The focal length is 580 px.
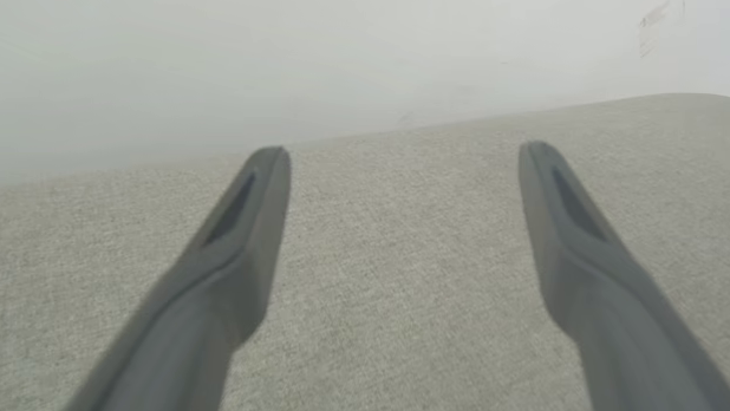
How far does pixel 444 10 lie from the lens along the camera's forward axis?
0.567 meters

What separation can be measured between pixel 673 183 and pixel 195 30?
0.388 metres

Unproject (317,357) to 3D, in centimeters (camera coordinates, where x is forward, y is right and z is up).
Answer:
(23.6, -1.8, -5.7)

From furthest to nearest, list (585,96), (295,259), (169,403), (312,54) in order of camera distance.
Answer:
(585,96), (312,54), (295,259), (169,403)

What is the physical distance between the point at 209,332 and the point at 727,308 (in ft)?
0.907

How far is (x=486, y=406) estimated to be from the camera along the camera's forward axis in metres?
0.221

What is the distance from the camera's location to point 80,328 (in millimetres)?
241

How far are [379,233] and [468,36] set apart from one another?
366mm

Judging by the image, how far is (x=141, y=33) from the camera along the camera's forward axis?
469 mm

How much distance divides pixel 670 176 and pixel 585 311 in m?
0.351

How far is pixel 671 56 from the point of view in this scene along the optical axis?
2.414ft

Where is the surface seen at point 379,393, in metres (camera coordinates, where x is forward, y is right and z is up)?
(0.224, 0.006, -0.068)

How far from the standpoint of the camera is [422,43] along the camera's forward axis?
0.577 metres

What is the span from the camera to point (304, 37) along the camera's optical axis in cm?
52.5

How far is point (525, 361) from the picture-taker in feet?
0.783

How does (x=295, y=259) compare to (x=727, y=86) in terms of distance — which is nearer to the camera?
(x=295, y=259)

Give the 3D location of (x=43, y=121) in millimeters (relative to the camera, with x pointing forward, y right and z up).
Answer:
(477, -252, 68)

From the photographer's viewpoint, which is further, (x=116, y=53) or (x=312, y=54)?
(x=312, y=54)

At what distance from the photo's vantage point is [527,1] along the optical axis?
602mm

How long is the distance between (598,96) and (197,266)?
2.424ft

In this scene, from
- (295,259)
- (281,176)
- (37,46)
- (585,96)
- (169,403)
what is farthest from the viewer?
(585,96)

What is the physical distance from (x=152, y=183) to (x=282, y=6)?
0.778 ft

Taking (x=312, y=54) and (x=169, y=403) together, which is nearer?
(x=169, y=403)
